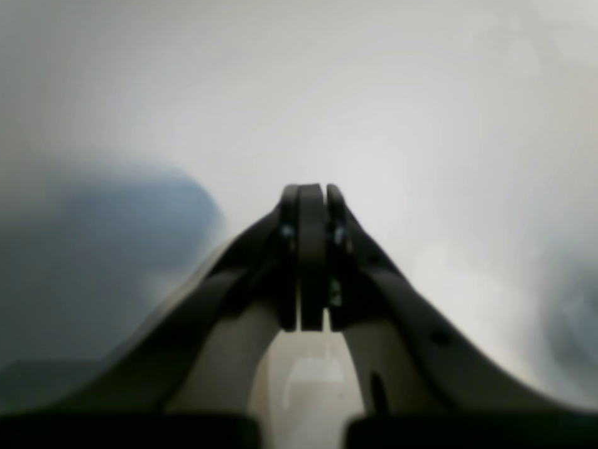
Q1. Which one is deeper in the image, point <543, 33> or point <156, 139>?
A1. Point <543, 33>

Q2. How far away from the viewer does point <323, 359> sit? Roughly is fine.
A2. About 14 centimetres

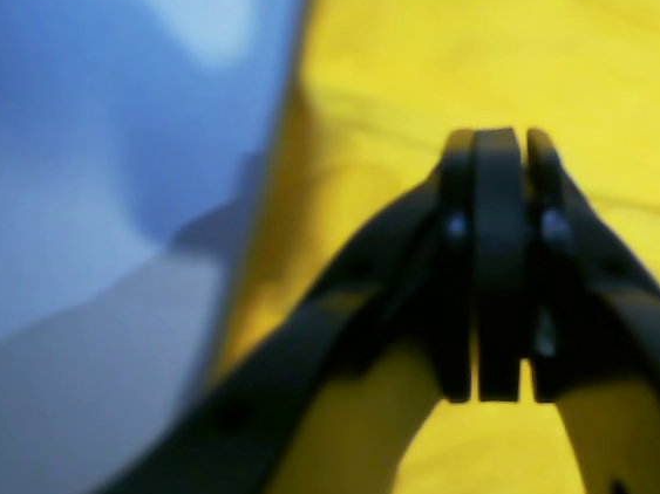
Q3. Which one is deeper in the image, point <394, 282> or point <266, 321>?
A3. Point <266, 321>

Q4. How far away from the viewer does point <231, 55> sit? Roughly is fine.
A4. About 17 centimetres

